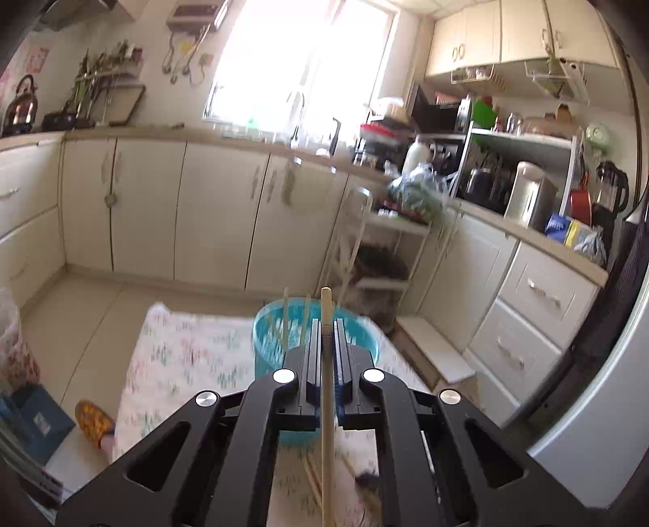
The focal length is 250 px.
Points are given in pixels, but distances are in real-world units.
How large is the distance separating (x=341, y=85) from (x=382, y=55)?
47.0 centimetres

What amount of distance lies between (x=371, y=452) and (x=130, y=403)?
0.335 m

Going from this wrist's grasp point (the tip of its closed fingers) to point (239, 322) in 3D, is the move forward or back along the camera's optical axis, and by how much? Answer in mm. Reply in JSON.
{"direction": "forward", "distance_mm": 327}

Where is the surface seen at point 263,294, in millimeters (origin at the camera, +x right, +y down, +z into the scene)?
(-302, 164, 1254)

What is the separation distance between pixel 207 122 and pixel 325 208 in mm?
963

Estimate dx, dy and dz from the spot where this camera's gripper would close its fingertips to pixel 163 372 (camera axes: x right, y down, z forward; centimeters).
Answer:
(-23.7, 12.8, 16.0)

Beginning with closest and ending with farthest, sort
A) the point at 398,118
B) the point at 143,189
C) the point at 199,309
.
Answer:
the point at 143,189
the point at 199,309
the point at 398,118

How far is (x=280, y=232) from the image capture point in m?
1.136

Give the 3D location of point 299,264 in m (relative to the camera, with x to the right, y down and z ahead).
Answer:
(-0.114, 0.008, 1.235)

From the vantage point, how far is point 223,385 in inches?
12.50

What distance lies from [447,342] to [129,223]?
148.8 cm

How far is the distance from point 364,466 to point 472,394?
72.6cm

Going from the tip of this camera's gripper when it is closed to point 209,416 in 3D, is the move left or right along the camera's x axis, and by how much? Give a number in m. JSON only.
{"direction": "left", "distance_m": 0.033}

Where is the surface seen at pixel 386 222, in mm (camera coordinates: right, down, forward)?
(249, -159, 951)

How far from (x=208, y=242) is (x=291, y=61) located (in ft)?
4.296

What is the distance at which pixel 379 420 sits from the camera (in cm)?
6.4

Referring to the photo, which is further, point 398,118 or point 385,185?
point 398,118

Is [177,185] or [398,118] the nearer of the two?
[177,185]

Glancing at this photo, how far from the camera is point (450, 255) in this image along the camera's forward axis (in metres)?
0.960

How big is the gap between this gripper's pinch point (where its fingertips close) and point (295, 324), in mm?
169

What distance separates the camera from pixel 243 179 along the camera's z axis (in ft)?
3.242

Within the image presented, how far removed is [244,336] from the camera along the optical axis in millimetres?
429

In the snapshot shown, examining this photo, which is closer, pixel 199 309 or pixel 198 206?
pixel 198 206

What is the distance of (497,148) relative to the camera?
1026mm

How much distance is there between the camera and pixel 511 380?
1.927 ft

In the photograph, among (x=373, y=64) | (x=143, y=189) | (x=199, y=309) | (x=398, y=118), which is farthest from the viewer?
(x=373, y=64)

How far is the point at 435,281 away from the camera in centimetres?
103.2
